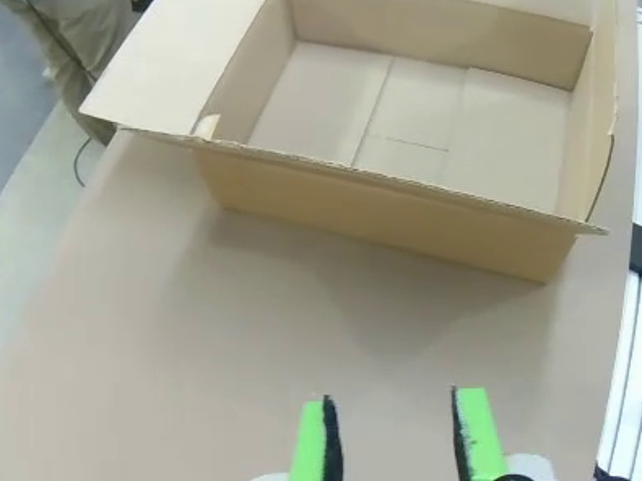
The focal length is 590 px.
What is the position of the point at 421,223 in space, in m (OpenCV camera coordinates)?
(0.087, -0.015, 0.505)

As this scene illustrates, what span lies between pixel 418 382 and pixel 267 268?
17.5cm

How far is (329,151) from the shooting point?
614 millimetres

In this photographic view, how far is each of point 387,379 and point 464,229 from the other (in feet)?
0.482

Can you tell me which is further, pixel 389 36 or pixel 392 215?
pixel 389 36

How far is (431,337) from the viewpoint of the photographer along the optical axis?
1.730 feet

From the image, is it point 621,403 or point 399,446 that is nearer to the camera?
point 399,446

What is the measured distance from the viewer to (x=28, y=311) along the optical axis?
528 millimetres

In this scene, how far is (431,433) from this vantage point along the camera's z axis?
48.9cm

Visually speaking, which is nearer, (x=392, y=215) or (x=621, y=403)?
(x=392, y=215)

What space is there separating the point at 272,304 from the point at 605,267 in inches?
13.46

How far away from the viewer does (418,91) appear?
2.153ft

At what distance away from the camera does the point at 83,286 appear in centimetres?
54.0

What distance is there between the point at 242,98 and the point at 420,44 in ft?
0.755

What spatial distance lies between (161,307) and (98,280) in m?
0.072

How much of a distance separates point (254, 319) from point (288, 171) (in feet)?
0.465

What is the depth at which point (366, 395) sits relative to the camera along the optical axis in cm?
50.2

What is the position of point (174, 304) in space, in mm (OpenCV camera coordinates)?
(-136, 59, 535)

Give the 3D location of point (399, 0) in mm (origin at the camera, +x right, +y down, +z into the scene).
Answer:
(85, -266, 616)

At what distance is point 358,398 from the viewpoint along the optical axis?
501 millimetres

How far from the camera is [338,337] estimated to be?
1.722 feet
